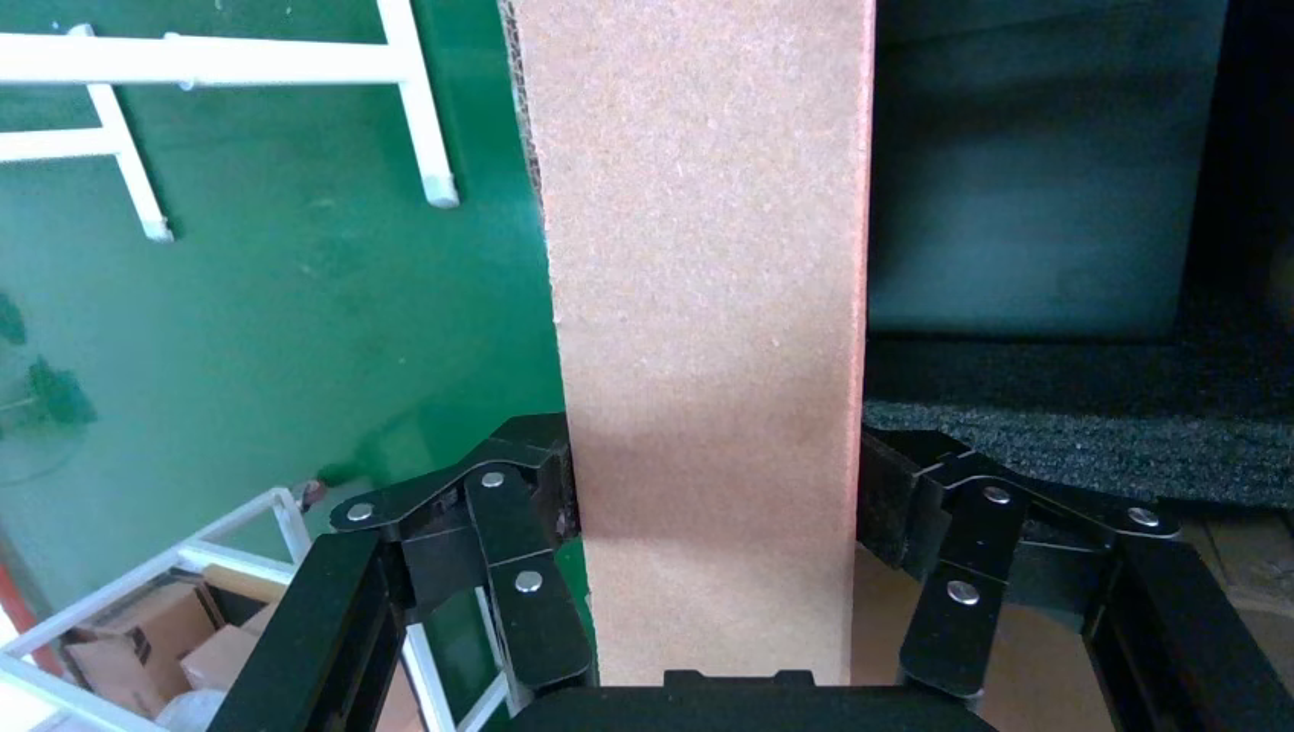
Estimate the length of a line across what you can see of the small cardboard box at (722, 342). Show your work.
Real span ≈ 5.8 cm
Edges: (559, 342), (864, 342)
Span in pixels = 864 − 559 = 305 px
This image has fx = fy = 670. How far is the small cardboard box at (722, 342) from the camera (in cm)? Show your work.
Depth = focal length × real span / span in pixels = 670 × 5.8 / 305 = 12.7 cm
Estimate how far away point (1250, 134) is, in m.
0.385
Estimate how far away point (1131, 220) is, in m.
0.354
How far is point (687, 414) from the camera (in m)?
0.132
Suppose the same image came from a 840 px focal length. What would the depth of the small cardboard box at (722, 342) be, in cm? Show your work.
Depth = focal length × real span / span in pixels = 840 × 5.8 / 305 = 16.0 cm
